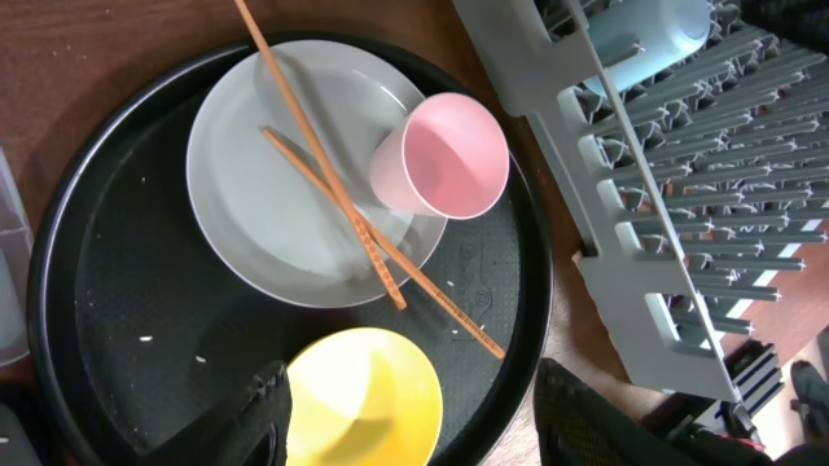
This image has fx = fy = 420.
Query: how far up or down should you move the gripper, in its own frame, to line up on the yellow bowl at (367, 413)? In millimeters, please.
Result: down by 188 millimeters
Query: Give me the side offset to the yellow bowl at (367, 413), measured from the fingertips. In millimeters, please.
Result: left by 36 millimeters
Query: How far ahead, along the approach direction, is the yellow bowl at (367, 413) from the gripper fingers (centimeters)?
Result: approx. 15.3 centimeters
